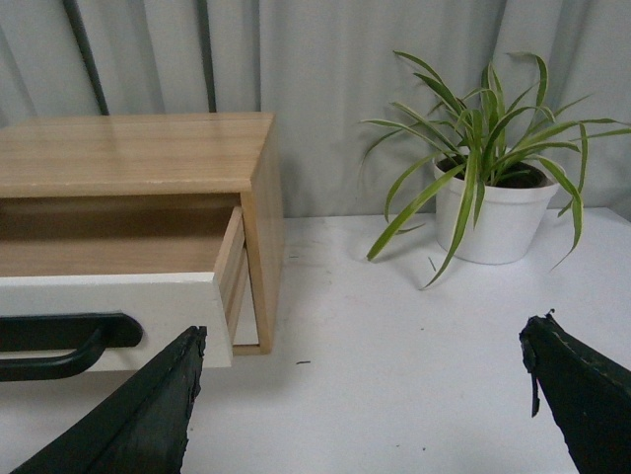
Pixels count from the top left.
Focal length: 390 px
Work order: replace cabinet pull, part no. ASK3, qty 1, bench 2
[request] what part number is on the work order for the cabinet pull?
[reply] The part number for the cabinet pull is ASK3.
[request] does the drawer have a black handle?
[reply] yes, it does
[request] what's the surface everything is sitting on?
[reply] a white tabletop
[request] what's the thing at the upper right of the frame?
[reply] a potted plant
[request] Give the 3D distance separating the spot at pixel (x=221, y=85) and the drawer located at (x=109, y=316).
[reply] They're about 0.427 m apart.
